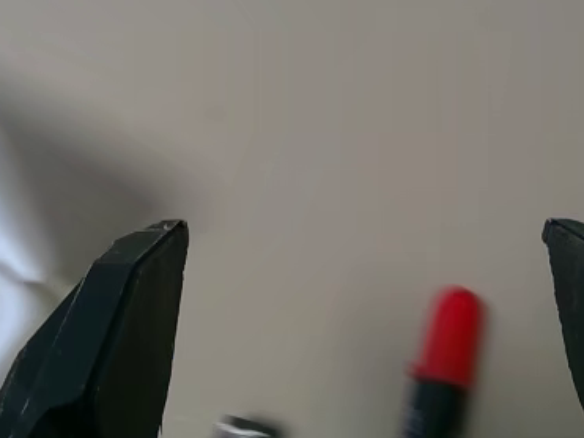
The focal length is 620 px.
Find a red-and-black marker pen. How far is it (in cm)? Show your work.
Pixel: (443, 372)
Endpoints: (412, 389), (467, 400)
Span in pixels = sqrt((467 - 412)^2 + (400 - 389)^2) = 56 px
Real span ≈ 1.8 cm
Distance from the camera = focal length * real span / span in pixels = 620 * 1.8 / 56 = 19.9 cm
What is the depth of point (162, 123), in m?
0.271
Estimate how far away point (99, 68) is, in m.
0.290
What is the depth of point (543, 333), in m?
0.206
